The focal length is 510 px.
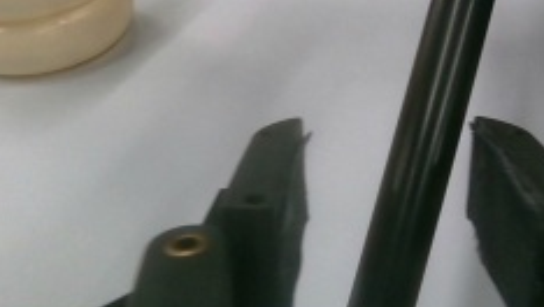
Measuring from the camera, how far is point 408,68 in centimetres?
28.7

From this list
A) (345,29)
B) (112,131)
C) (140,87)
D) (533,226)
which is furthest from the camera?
(345,29)

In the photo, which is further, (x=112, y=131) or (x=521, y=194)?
(x=112, y=131)

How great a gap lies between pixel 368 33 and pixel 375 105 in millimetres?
71

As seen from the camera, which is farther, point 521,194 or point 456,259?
point 456,259

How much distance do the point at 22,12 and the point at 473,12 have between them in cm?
22.5

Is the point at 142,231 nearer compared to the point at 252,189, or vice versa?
the point at 252,189

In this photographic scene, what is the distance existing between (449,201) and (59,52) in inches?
8.17

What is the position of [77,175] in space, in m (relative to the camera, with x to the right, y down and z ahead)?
(-0.084, 0.009, 0.234)

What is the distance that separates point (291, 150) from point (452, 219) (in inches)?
5.65

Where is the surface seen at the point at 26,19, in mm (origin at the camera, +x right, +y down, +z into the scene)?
(-118, -65, 259)

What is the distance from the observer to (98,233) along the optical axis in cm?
21.2

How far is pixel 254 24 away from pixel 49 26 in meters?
0.115

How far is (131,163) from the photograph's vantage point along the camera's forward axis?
23.8 centimetres

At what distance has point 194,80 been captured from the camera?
0.281m

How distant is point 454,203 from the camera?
218mm

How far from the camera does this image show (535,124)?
0.254 meters

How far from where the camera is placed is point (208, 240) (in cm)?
7.4

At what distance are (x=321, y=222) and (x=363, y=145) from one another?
0.051 metres

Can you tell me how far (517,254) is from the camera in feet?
0.253

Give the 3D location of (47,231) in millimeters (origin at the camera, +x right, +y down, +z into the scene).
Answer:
(-87, 30, 213)

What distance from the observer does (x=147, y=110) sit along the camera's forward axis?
264 mm

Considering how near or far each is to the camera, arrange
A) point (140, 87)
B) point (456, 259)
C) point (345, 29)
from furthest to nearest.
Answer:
point (345, 29) > point (140, 87) > point (456, 259)
